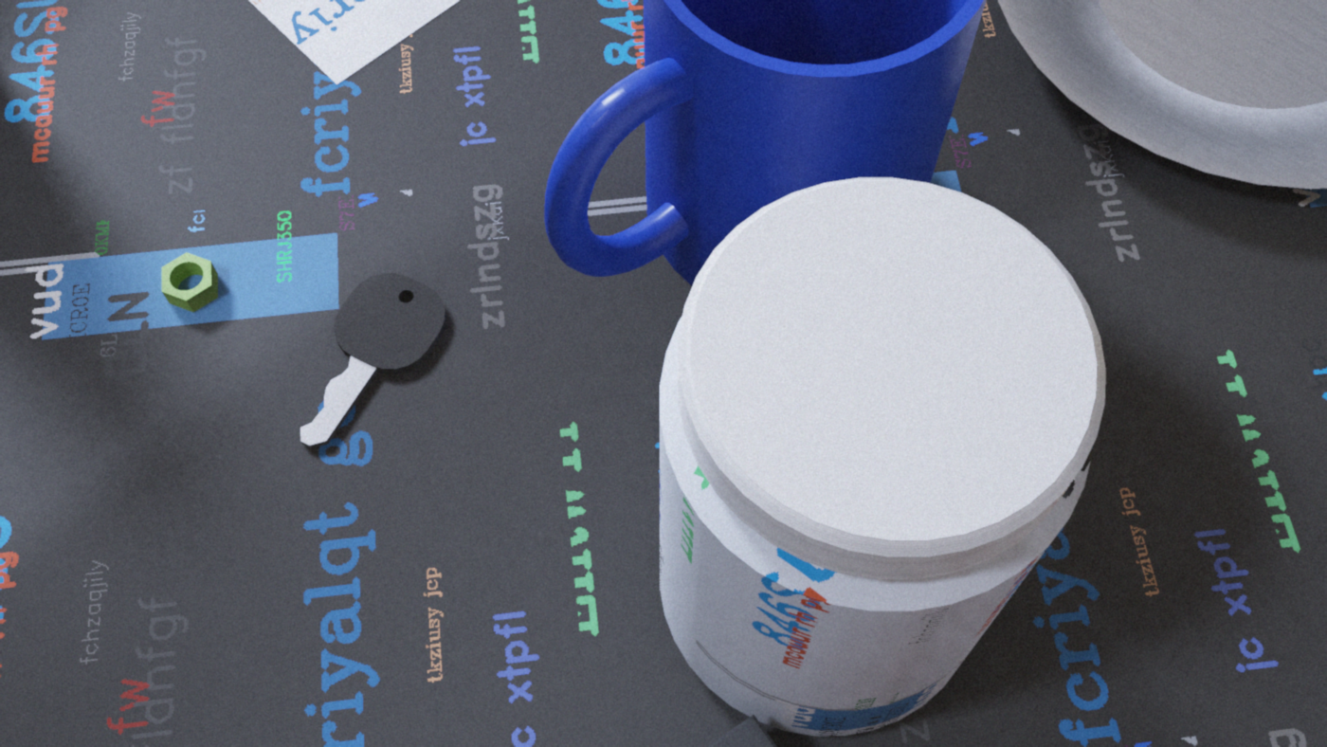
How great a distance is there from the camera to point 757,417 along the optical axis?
22.0cm

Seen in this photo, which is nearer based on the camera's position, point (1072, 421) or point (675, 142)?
point (1072, 421)

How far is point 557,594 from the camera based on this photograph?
332mm

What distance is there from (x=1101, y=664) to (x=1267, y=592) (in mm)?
46

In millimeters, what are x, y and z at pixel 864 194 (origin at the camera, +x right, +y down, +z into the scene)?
(35, -31, 239)

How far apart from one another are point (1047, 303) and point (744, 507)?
61 mm

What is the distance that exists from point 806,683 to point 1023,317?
8.9 cm

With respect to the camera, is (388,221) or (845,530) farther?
(388,221)

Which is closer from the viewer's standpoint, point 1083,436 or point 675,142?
point 1083,436

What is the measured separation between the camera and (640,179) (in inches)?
15.19

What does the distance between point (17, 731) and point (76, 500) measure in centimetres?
5.7

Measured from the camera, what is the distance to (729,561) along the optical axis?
0.774ft

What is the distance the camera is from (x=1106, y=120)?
1.236ft

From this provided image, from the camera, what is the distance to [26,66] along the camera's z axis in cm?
40.3

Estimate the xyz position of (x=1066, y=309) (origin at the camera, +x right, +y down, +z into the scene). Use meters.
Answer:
(0.067, -0.011, 0.229)

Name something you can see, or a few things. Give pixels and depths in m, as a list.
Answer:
- mug (759,117): 0.293 m
- nut (184,271): 0.369 m

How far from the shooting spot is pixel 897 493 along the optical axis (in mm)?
214

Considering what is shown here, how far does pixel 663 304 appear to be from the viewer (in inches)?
14.49
